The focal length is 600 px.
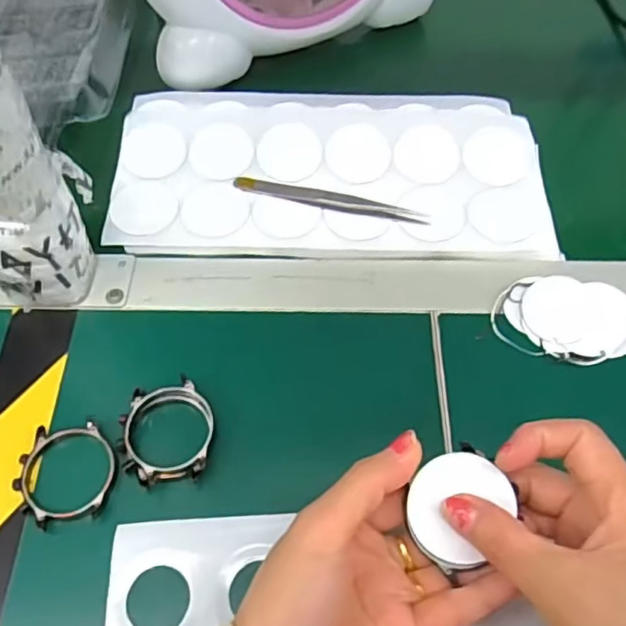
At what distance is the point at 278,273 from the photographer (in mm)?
378

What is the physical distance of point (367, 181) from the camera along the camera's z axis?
39.5 centimetres

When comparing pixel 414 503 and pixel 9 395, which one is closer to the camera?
pixel 414 503

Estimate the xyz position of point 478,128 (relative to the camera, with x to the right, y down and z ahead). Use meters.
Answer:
(0.114, -0.127, 0.414)

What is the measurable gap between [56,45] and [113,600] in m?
0.35

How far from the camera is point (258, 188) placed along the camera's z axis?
39.7 cm

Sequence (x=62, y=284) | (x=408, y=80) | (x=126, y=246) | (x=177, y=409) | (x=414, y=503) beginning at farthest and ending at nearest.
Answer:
(x=408, y=80) → (x=126, y=246) → (x=62, y=284) → (x=177, y=409) → (x=414, y=503)

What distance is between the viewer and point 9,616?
271 millimetres

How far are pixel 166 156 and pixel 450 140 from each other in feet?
0.64

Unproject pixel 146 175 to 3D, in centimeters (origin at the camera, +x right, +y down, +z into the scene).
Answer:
(-11.2, -9.2, 40.4)

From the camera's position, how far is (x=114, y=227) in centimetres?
38.5

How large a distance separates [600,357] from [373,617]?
0.19 metres

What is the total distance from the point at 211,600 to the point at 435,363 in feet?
0.55

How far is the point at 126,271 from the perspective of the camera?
375 millimetres

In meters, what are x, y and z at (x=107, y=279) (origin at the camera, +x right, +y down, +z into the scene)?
(-0.127, -0.021, 0.371)

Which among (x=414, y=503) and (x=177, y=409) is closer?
(x=414, y=503)

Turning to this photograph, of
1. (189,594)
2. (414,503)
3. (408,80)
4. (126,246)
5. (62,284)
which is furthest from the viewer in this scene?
(408,80)

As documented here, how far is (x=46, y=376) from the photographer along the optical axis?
13.24 inches

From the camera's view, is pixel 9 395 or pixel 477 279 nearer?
pixel 9 395

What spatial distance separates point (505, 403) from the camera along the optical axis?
1.102ft

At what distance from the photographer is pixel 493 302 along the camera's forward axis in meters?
0.36

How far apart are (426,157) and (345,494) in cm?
25.0

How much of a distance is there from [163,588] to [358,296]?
19.1 centimetres
